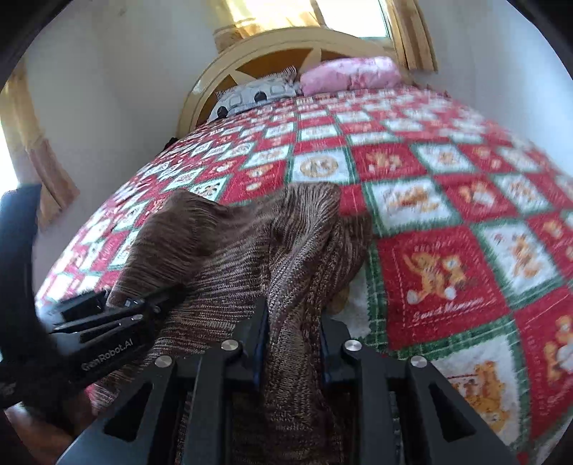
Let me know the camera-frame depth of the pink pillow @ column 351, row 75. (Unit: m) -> 0.870
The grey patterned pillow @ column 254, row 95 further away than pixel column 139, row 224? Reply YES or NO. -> YES.
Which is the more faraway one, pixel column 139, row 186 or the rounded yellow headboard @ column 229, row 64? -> rounded yellow headboard @ column 229, row 64
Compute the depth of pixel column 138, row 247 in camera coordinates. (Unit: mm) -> 167
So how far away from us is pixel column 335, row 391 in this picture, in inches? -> 2.5
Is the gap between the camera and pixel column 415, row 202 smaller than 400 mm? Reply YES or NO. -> YES.
